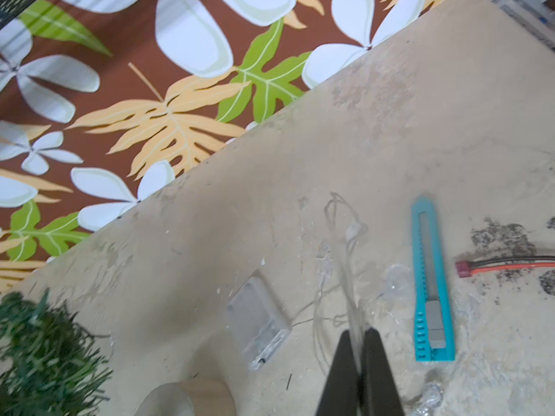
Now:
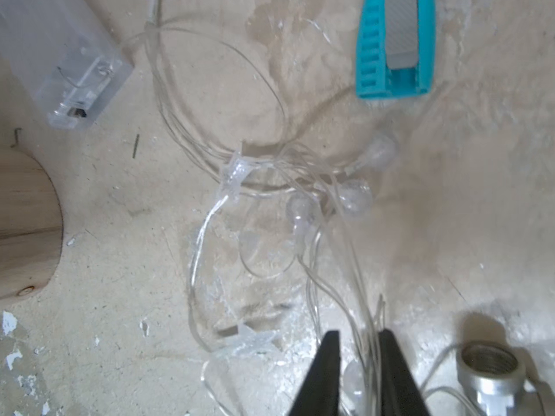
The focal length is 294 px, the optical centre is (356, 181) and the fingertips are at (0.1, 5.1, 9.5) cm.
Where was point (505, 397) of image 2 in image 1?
out of view
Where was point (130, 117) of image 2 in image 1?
[287, 363]
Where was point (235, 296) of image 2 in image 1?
out of view
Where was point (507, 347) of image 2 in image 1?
out of view
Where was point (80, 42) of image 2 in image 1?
[271, 322]
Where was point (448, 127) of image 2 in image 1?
[470, 381]
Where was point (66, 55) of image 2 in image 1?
[263, 329]
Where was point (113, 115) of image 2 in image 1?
[278, 360]
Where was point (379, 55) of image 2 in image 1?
[425, 333]
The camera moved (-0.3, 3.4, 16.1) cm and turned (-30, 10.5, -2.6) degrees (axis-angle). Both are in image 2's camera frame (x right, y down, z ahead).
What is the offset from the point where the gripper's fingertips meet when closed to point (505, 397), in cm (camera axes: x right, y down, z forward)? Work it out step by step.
Same point in image 1: out of view, so can't triangulate
Depth by eye: about 11.1 cm
Right of the camera: about 5.6 cm
Down from the camera: about 7.6 cm
Offset = (right, down, depth) - fingertips = (5.6, 7.6, 11.1) - (0.1, 5.1, 9.5) = (5.5, 2.5, 1.6) cm
Between the fingers? no
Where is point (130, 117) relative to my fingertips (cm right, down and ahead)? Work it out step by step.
Same point in image 1: (287, 363)
Lens distortion: small
Without the rotation = (287, 363) rotated by (30, -10.5, 2.6) degrees = (237, 190)
Shift in x = 237 - 130 = 107 px
Pixels from centre = 237 - 356 = -119 px
Depth = (focal length * move right - pixels from centre * move ahead) / shift = (294 * (-0.3) - (-119) * 16.1) / 107 = (-88.2 - (-1915.9)) / 107 = 1827.7 / 107 = 17.1 cm
Right of the camera: about -13.2 cm
Down from the camera: about -3.5 cm
Offset = (right, down, depth) - fingertips = (-13.2, -3.5, 17.1) - (0.1, 5.1, 9.5) = (-13.3, -8.6, 7.6) cm
Between the fingers? no
